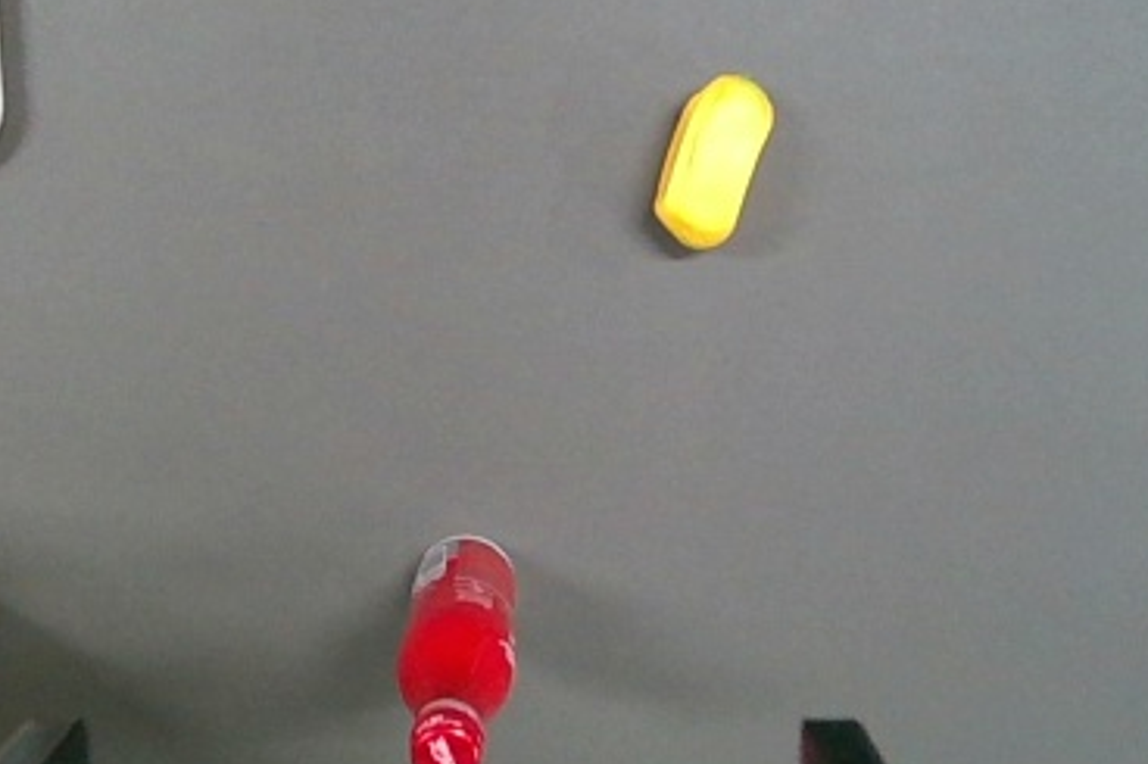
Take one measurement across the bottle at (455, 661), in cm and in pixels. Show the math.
Real size: about 4.8 cm
Edge pixels: (401, 660), (513, 664)
Apparent size = sqrt((513 - 401)^2 + (664 - 660)^2) = 112 px
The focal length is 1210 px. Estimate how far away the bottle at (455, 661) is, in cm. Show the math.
Distance from the camera = focal length * real size / apparent size = 1210 * 4.8 / 112 = 51.9 cm
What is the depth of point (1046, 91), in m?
0.594
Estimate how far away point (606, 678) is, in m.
0.643
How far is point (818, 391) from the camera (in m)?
0.619
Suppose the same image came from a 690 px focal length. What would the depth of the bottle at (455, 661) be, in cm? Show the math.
Distance from the camera = focal length * real size / apparent size = 690 * 4.8 / 112 = 29.6 cm
